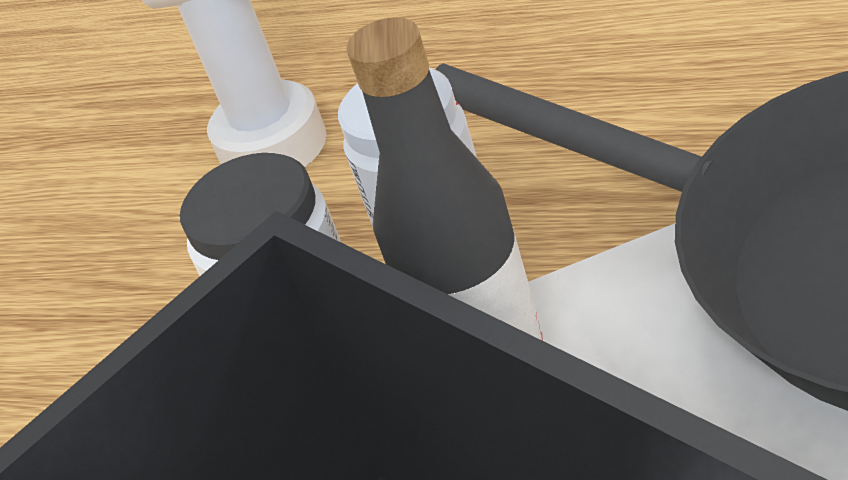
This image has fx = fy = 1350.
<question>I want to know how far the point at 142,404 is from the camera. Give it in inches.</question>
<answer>about 21.2 inches</answer>
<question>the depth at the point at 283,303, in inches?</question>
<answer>about 22.8 inches</answer>
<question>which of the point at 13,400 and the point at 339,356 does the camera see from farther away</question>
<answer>the point at 13,400</answer>
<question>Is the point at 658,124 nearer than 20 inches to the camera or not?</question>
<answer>no</answer>
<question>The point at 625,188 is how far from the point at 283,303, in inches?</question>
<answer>about 11.0 inches</answer>
